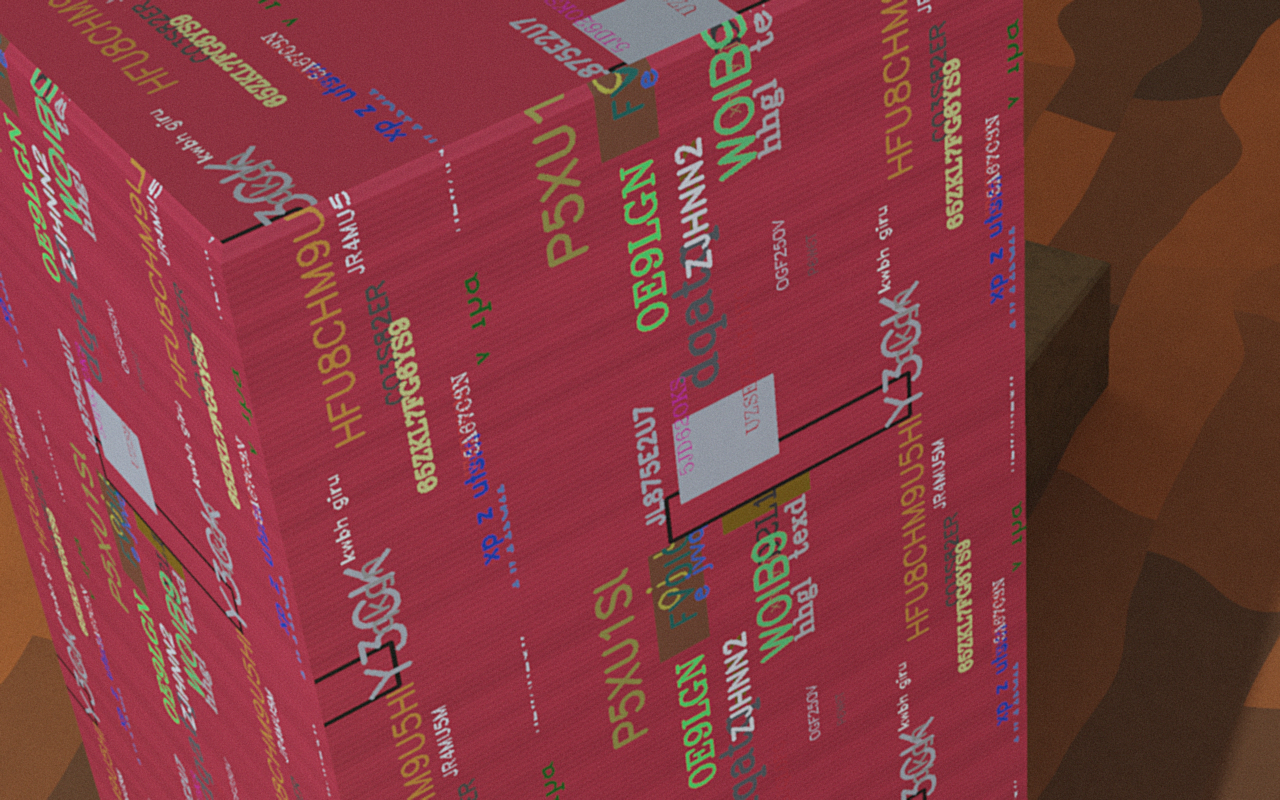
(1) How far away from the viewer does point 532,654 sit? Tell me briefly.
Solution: From the lens, point 532,654 is about 22.8 centimetres away.
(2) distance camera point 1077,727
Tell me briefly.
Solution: Relative to the camera, point 1077,727 sits at a depth of 43.3 centimetres.
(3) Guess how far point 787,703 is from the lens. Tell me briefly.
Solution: From the lens, point 787,703 is about 25.0 centimetres away.
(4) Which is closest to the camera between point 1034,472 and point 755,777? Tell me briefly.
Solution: Between point 1034,472 and point 755,777, the one that comes first in depth is point 755,777.
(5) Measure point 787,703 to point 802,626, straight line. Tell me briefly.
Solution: Point 787,703 and point 802,626 sit about 0.8 centimetres from each other.
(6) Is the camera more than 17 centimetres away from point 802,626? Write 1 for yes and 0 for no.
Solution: 1
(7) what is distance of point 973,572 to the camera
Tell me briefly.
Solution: From the lens, point 973,572 is about 25.7 centimetres away.
